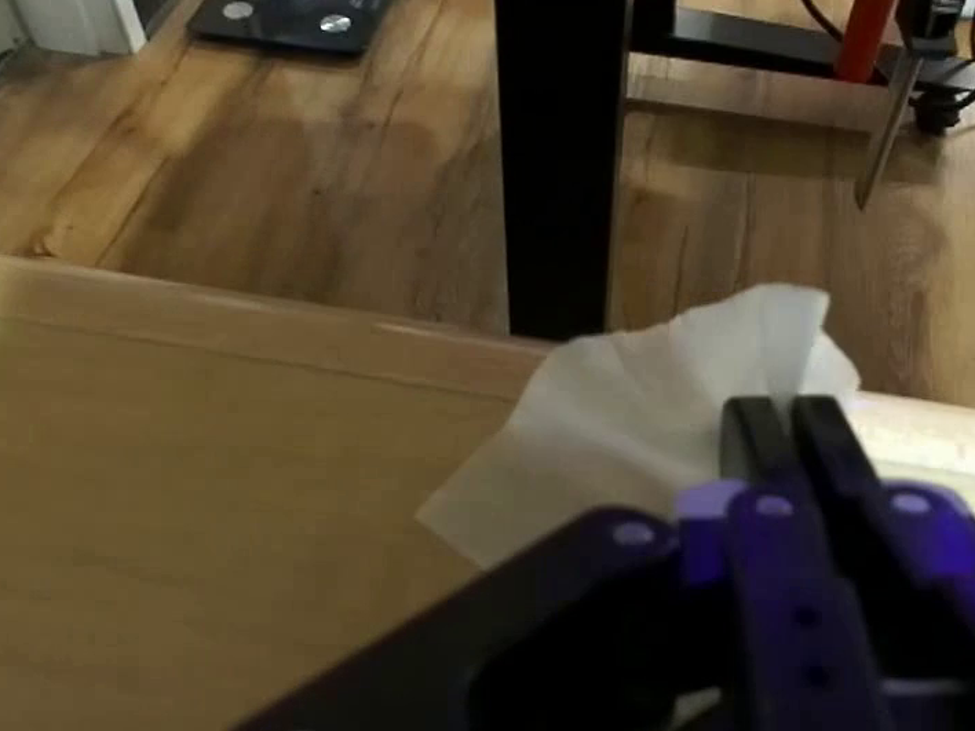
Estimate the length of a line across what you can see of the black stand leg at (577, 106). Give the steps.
Actual size ~ 8.0 cm
Edges: (499, 106), (621, 106)
Size in pixels = 621 - 499 = 122 px
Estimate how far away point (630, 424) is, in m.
0.178
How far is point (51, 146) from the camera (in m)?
1.380
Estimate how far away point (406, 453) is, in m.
0.185
